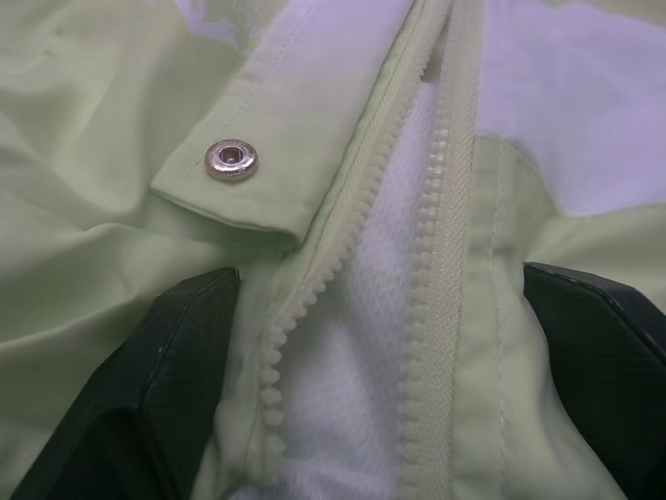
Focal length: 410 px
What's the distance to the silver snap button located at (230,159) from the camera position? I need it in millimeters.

I'd estimate 93 millimeters.

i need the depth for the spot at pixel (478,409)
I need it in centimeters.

I'd estimate 7.0 centimeters.

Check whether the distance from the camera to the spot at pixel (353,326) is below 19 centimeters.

yes

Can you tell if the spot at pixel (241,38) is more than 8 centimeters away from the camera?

yes

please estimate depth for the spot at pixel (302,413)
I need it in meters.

Somewhere near 0.078 meters.

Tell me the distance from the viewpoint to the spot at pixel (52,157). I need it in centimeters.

Its depth is about 9.8 centimeters.

